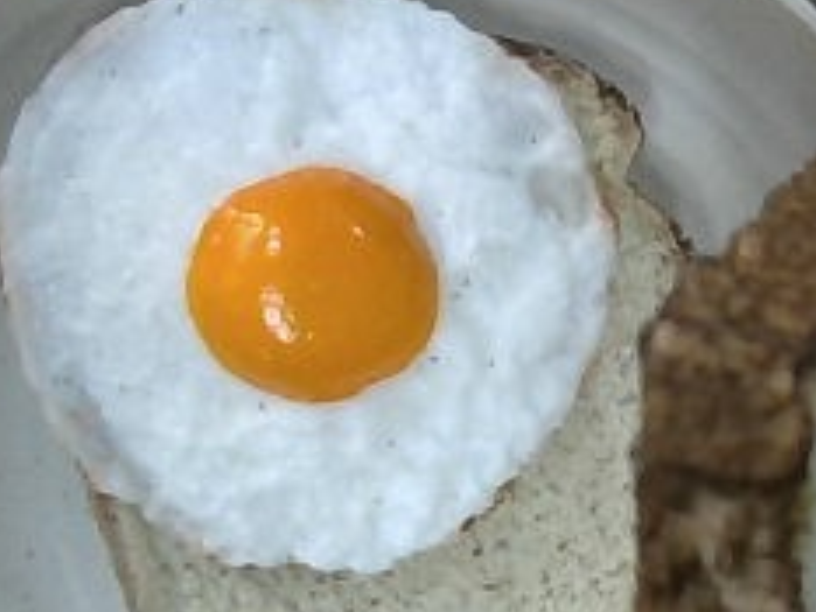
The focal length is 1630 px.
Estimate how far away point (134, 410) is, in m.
0.243
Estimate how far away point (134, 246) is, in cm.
23.9
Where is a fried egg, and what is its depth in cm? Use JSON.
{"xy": [309, 239], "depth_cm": 23.9}
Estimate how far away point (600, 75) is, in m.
0.268
